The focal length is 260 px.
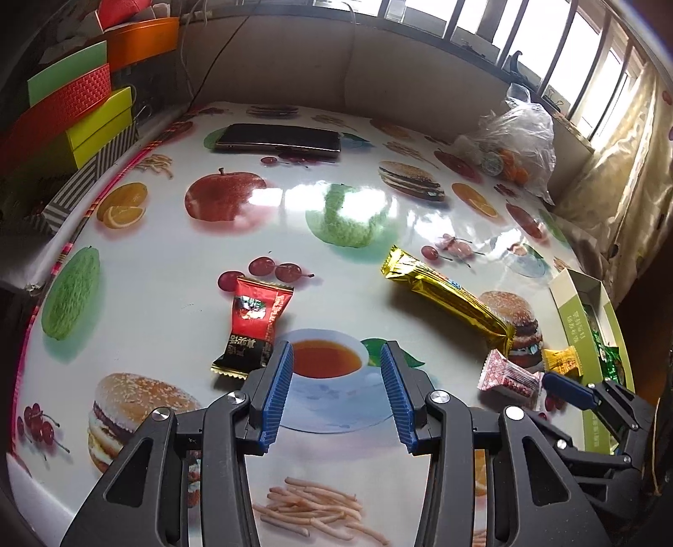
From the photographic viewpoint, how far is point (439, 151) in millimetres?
404

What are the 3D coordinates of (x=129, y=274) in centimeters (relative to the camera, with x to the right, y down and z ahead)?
(-16.1, -0.6, 15.6)

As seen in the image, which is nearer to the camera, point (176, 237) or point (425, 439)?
point (425, 439)

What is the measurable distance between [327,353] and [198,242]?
133mm

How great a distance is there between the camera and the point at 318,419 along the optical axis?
0.13 m

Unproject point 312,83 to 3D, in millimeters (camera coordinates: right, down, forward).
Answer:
(-43, -386, 392)

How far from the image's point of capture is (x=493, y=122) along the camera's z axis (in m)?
0.35

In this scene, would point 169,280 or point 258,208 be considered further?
point 258,208

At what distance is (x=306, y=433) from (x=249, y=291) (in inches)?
3.68

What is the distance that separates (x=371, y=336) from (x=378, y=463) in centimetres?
8.4

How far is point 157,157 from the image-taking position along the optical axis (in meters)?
0.25

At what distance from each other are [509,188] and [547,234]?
0.12 m

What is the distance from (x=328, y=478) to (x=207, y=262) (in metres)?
0.17

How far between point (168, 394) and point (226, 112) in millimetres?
435

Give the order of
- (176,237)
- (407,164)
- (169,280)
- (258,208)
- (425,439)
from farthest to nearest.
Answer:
1. (407,164)
2. (258,208)
3. (176,237)
4. (169,280)
5. (425,439)

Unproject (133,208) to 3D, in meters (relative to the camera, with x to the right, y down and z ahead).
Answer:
(-0.200, -0.073, 0.192)

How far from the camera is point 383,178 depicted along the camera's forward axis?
0.957ft

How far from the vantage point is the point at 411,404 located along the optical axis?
74 mm

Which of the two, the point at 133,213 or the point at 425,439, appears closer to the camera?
the point at 425,439

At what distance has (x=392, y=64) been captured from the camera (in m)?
0.36

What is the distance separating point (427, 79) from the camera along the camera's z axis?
0.38 meters

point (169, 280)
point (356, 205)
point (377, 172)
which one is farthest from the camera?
point (377, 172)

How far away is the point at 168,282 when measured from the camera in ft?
0.53
